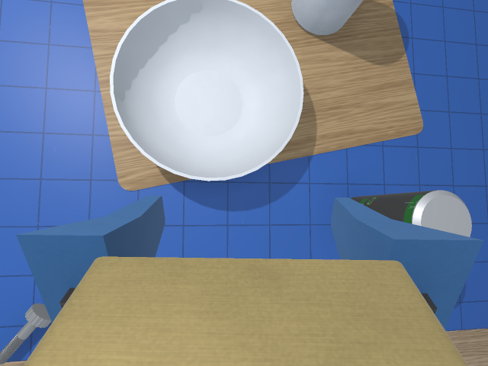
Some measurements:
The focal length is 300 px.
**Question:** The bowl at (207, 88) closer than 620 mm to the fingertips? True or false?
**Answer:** True

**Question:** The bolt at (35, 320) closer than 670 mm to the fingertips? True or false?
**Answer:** True

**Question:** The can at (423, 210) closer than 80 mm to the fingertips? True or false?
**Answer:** False

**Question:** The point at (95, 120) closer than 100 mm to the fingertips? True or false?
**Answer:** False

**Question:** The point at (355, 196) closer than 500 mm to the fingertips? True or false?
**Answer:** True

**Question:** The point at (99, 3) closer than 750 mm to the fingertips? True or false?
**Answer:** True

